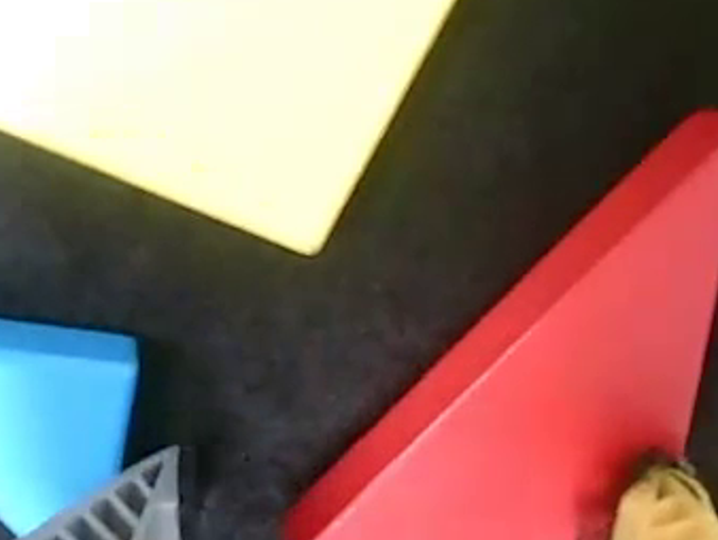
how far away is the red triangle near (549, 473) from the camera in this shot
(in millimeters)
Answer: about 118 mm
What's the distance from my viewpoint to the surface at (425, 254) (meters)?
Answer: about 0.106 m
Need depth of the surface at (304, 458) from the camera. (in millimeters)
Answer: about 115 mm
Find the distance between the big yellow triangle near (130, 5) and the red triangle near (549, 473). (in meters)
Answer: about 0.072 m
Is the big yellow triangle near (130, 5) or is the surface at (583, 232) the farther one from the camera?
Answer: the surface at (583, 232)
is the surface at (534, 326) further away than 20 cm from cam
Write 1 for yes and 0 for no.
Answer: 0
